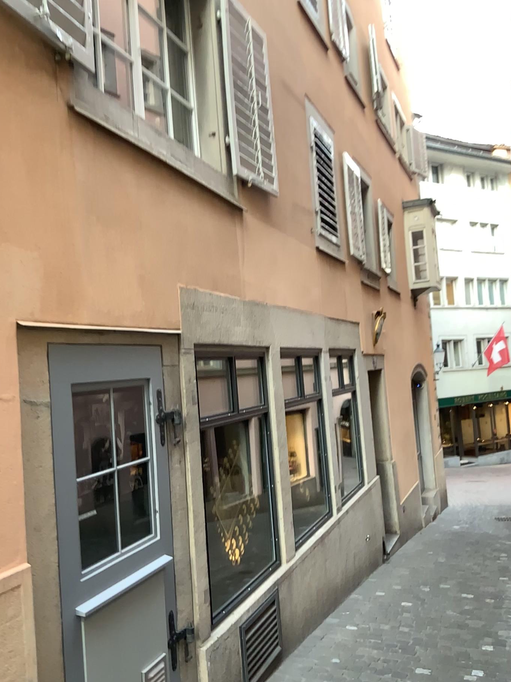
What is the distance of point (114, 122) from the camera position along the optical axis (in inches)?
116

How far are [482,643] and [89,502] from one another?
3377 millimetres

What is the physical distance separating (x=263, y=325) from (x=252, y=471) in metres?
1.10

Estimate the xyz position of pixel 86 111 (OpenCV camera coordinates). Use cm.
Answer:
(-77, -104, 274)

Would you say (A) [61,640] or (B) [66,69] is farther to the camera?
(B) [66,69]

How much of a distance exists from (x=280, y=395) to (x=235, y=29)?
9.17 ft

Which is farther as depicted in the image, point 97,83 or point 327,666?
point 327,666

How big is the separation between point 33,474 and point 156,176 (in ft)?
5.87

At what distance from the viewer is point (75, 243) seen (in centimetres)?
260

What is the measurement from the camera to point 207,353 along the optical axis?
3818 millimetres

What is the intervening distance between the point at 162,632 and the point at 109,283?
1.76 m

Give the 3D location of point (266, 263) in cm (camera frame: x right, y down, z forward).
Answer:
(9, -61, 473)

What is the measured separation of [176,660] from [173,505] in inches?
31.0

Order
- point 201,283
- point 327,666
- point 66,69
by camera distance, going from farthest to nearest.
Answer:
point 327,666
point 201,283
point 66,69

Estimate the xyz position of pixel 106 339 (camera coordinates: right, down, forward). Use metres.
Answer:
(-0.69, -0.01, 2.76)

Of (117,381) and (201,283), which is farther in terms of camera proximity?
(201,283)

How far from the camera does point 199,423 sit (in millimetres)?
3753

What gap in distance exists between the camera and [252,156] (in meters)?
4.63

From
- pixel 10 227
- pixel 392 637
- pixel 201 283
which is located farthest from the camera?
pixel 392 637

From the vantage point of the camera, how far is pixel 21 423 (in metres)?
2.24

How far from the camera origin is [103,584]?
2610 mm

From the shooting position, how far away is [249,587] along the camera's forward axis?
13.3 ft

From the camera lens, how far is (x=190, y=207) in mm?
3663
